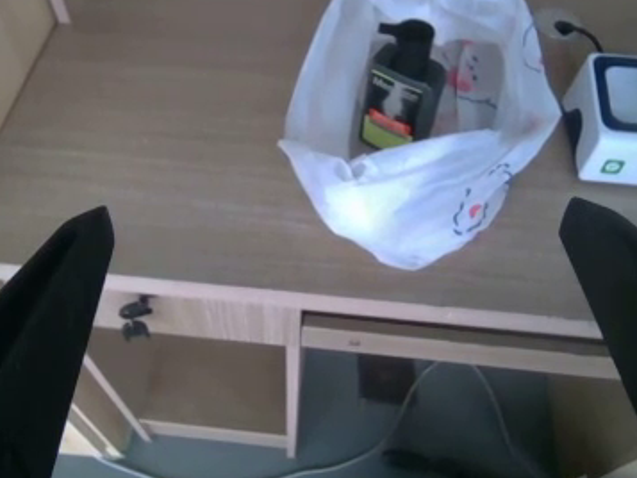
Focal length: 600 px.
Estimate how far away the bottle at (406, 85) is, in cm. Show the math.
Real size ≈ 6.4 cm
Edge pixels: (367, 76), (440, 94)
Size in the image = √((440 − 367)² + (94 − 76)²) = 75 px
Depth = focal length × real size ÷ size in the image = 600 × 6.4 ÷ 75 = 51.2 cm
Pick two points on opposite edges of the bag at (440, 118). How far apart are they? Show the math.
Real size ≈ 21.8 cm
Edge pixels: (311, 47), (523, 165)
Size in the image = √((523 − 311)² + (165 − 47)²) = 243 px
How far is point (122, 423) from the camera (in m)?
1.04
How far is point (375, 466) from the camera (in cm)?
107.9
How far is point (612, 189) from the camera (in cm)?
55.9
